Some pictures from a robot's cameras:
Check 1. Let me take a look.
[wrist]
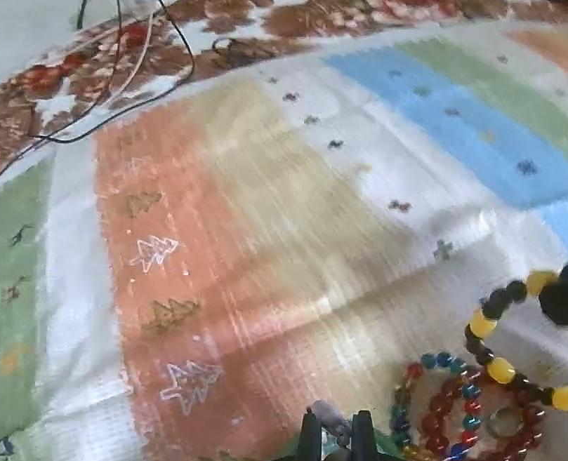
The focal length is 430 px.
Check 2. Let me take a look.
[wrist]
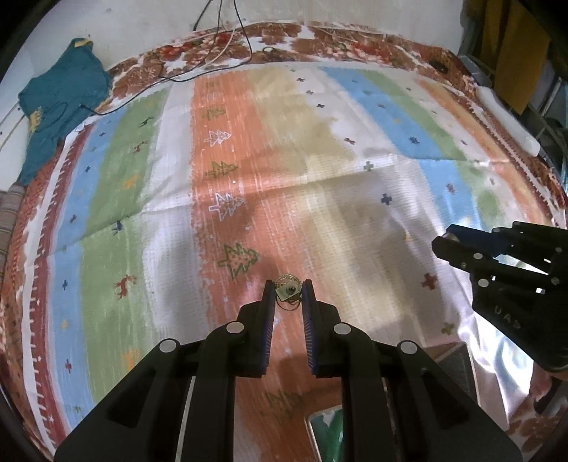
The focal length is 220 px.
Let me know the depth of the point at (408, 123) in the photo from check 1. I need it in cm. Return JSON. {"value_cm": 42.5}
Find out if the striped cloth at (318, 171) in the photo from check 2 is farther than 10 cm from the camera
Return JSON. {"value": true}
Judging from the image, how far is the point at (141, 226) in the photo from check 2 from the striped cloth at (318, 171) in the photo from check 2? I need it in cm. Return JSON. {"value_cm": 23.1}
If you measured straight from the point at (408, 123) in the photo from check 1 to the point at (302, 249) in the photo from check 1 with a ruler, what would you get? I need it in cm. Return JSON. {"value_cm": 20.1}
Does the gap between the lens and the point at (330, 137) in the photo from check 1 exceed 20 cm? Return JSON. {"value": true}
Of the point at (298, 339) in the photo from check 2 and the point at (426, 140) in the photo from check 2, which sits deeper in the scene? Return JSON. {"value": "point at (426, 140) in the photo from check 2"}
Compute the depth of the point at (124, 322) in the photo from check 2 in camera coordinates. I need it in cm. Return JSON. {"value_cm": 16.9}
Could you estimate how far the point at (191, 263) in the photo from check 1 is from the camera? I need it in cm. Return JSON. {"value_cm": 32.7}
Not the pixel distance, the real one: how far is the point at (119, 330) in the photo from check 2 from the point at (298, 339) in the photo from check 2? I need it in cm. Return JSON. {"value_cm": 19.1}
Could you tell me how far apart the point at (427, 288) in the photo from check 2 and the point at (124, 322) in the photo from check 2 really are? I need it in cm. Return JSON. {"value_cm": 32.9}
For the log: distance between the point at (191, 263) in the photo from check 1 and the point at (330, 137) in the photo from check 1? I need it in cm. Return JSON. {"value_cm": 19.0}
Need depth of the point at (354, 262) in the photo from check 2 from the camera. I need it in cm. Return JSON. {"value_cm": 21.9}
